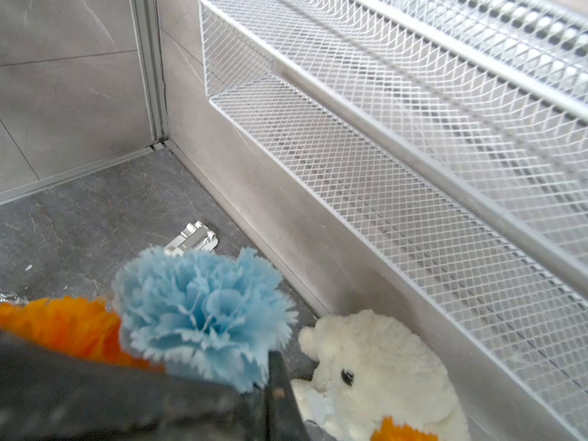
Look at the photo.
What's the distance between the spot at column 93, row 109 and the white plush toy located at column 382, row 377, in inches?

Somewhere around 26.5 inches.

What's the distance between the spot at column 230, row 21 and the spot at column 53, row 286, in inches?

Somewhere around 17.3 inches.

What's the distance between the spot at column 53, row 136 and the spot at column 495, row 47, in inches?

Somewhere around 27.4 inches.

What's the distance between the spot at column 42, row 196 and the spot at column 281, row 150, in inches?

Somewhere around 19.8 inches.

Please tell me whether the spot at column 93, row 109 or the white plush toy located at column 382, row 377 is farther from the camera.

The spot at column 93, row 109.

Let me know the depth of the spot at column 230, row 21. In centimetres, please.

Estimated at 17.7 centimetres.

